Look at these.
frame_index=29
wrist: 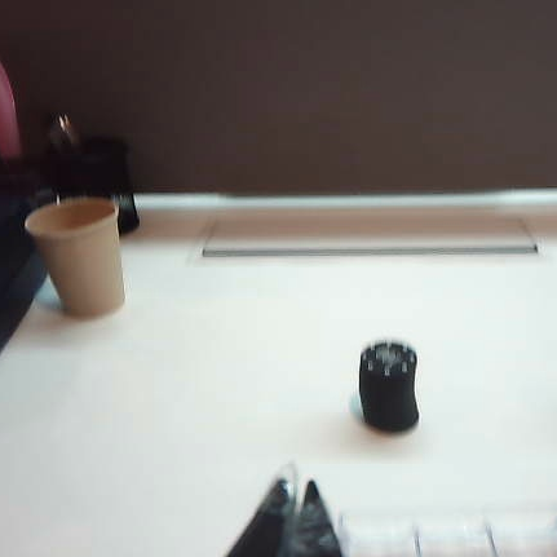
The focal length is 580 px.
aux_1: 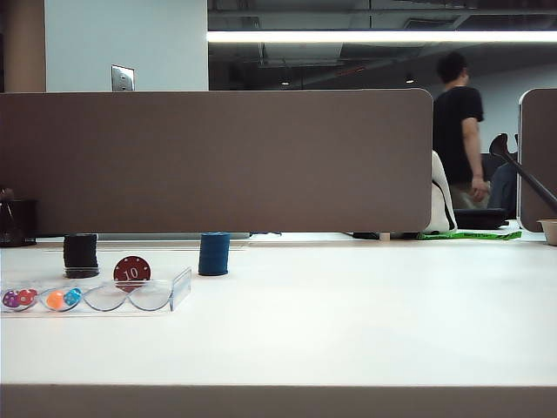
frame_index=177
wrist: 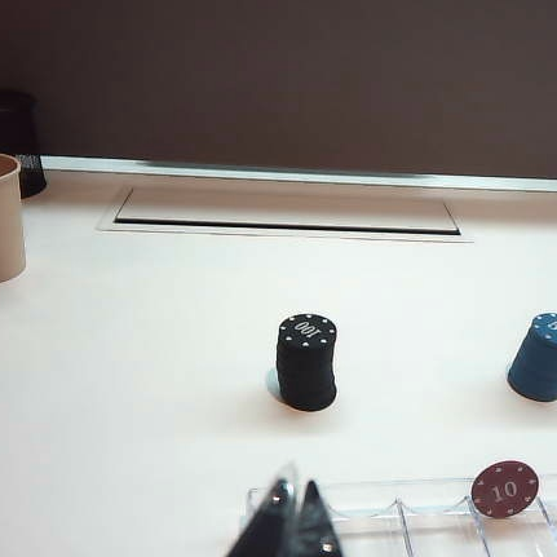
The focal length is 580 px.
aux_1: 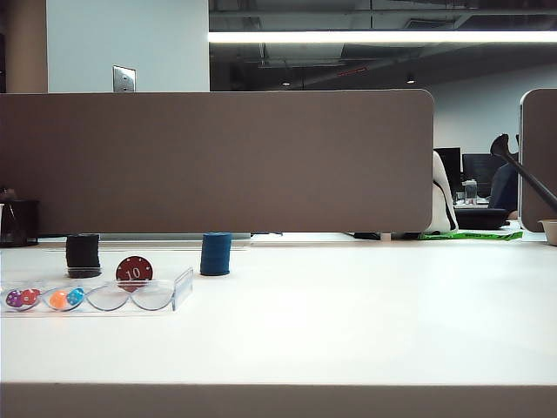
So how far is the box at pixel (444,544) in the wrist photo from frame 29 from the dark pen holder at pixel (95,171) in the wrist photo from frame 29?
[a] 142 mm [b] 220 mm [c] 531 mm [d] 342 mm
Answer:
c
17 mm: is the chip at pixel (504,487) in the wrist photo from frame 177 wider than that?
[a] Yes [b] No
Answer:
a
